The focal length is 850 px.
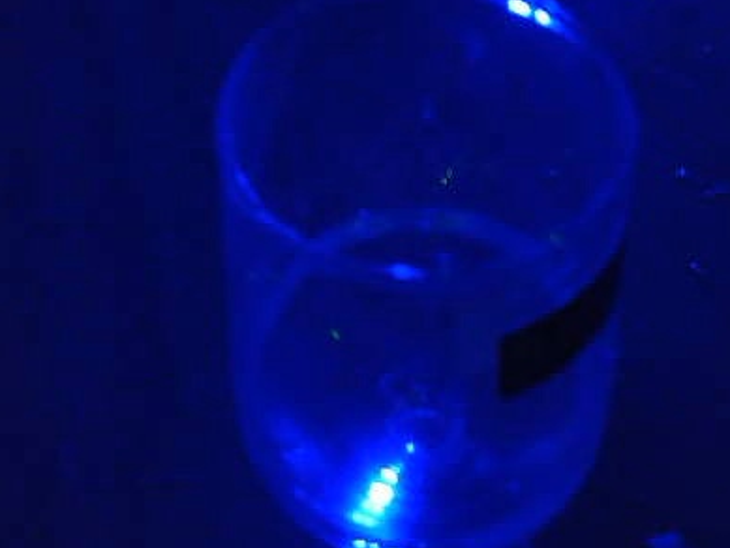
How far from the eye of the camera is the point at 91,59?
0.460 m

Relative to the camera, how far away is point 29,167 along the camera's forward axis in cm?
42.0

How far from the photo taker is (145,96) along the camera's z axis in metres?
0.441

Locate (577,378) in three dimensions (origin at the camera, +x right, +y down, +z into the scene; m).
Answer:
(0.032, 0.016, 0.128)

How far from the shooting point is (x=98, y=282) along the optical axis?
380 millimetres

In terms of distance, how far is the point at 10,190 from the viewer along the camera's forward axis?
0.414 metres

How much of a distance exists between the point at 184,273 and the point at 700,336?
218mm

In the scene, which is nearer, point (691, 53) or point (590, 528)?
point (590, 528)

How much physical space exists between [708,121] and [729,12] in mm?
83

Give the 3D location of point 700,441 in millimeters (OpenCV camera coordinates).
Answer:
(124, 62, 316)

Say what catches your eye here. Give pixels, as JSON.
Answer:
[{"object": "stemmed glass", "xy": [423, 282]}]

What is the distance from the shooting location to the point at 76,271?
15.12 inches

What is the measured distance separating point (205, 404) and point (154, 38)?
0.225 metres

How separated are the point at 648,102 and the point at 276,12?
208 mm

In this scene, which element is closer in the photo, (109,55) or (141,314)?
(141,314)

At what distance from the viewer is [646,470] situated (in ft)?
1.026

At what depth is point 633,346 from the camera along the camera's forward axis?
340 millimetres
